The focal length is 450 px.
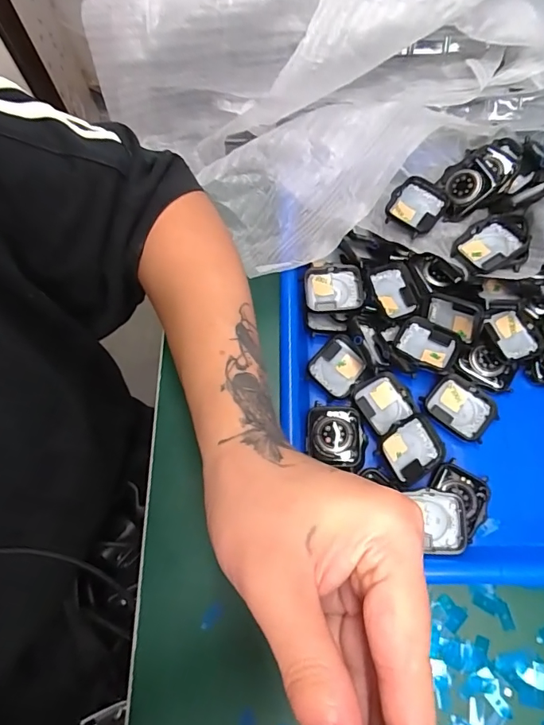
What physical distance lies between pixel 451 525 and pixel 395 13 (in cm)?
34.1

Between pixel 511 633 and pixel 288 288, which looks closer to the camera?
pixel 511 633

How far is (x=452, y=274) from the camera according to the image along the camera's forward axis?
0.329 m

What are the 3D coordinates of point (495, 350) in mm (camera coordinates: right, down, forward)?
(160, -9, 321)

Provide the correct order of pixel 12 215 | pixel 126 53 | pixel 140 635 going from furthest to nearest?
pixel 126 53
pixel 140 635
pixel 12 215

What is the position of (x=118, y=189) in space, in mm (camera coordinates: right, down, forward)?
(-95, -107, 278)

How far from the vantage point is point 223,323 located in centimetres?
24.4

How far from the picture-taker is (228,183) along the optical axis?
1.210ft

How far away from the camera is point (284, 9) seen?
316 millimetres

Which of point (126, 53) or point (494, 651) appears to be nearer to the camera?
point (494, 651)

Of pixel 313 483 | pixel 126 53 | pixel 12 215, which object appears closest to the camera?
pixel 313 483

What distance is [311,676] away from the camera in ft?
0.457

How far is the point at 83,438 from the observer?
315mm

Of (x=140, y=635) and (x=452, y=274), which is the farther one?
(x=452, y=274)

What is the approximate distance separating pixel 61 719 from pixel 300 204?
0.435m

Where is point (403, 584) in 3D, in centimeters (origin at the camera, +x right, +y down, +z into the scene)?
(4.2, 7.1, 14.4)

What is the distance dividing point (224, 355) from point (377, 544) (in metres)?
0.119

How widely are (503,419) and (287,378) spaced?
157 mm

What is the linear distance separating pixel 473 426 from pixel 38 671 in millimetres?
370

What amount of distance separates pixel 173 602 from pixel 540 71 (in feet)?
1.480

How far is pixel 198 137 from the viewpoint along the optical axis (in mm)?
378

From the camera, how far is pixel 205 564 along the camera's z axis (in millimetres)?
299

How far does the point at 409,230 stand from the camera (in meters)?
0.331
